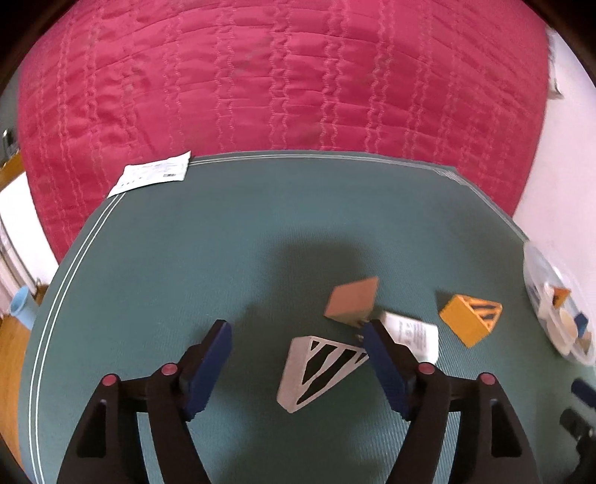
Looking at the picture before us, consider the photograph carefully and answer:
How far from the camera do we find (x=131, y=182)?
295 millimetres

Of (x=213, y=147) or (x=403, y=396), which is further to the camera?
(x=213, y=147)

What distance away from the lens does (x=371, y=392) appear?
125 mm

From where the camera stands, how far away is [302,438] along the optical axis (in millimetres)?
103

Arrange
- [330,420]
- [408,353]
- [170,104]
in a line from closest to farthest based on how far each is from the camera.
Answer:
1. [408,353]
2. [330,420]
3. [170,104]

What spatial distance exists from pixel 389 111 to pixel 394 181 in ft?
0.611

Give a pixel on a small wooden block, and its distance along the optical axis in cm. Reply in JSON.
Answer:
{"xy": [352, 300], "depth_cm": 15.8}

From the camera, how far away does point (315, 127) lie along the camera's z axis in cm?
39.2

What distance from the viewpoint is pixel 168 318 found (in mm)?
151

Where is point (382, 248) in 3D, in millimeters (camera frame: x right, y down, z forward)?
(84, -13, 224)

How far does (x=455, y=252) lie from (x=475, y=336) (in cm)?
12.9

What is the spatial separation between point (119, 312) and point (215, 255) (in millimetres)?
106

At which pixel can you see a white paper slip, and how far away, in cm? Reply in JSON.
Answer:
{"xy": [151, 177], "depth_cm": 30.4}

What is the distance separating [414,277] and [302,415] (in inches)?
6.13

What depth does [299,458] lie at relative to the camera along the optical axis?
0.094m

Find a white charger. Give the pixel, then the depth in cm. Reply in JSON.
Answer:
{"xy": [412, 333], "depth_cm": 13.1}

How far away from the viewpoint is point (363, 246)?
8.85 inches

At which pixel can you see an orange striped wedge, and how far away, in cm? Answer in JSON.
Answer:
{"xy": [471, 317], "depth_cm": 13.6}

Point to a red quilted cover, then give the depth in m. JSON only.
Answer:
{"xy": [279, 75], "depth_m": 0.312}

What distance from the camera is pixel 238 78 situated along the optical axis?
0.996ft

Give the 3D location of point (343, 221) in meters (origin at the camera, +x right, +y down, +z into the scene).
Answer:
(0.049, -0.045, 0.253)

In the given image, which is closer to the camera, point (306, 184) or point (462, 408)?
point (462, 408)
